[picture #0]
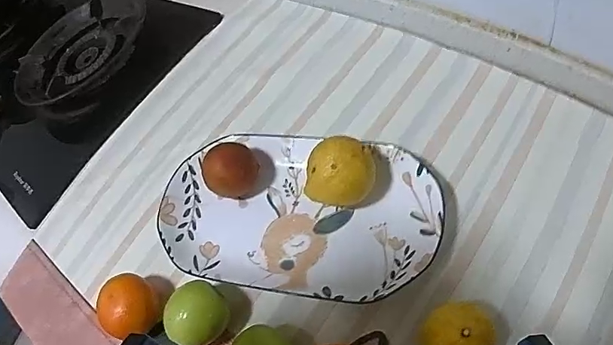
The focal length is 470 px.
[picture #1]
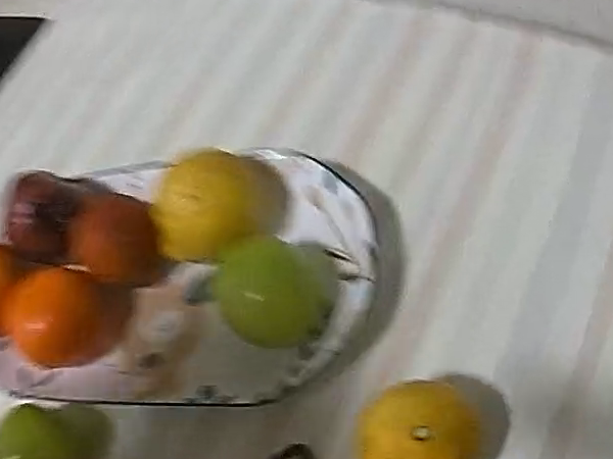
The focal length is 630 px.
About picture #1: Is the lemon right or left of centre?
Right
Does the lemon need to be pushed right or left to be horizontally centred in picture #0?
Left
